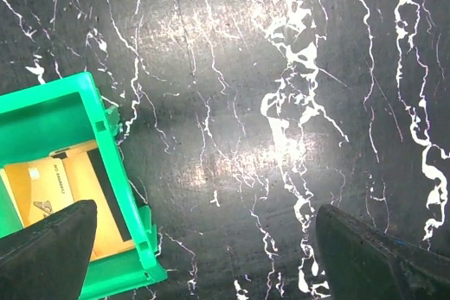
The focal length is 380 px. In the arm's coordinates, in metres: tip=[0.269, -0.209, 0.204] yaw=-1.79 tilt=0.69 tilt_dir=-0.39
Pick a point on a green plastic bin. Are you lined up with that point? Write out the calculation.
Green plastic bin: pixel (7, 129)
Where the gripper would land if it went straight down: (178, 146)
Error right in the image: about -0.141 m
Error up in the image: about 0.017 m
Image right, in the arm's axes = (cos(yaw), sin(yaw)) = (cos(-1.79), sin(-1.79)) = (-0.217, -0.976)
Image up, in the arm's axes = (-sin(yaw), cos(yaw)) = (0.976, -0.217)
Move = error right * image right + error up * image up = -0.141 * (-0.217, -0.976) + 0.017 * (0.976, -0.217) = (0.047, 0.134) m
Goal = tip + move = (0.269, -0.209) + (0.047, 0.134) = (0.316, -0.075) m
Distance to move = sqrt(0.047^2 + 0.134^2) = 0.142 m
Lined up (within 0.02 m)? 0.142 >= 0.02, so no
